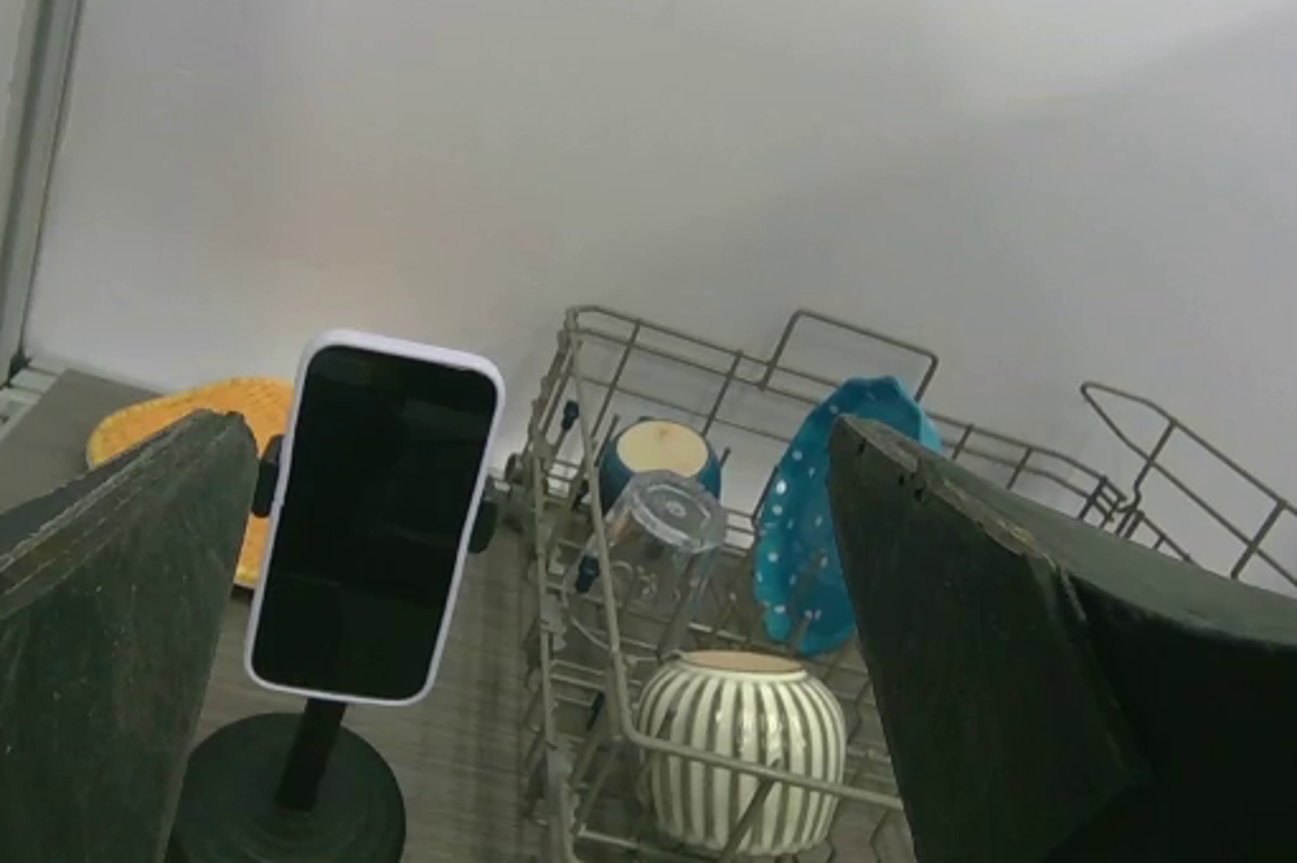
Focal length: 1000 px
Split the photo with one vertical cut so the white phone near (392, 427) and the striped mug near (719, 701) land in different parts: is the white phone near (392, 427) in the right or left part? left
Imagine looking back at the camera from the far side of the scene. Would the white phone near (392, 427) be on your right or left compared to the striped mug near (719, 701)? right
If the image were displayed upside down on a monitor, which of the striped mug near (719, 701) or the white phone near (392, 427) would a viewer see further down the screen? the white phone
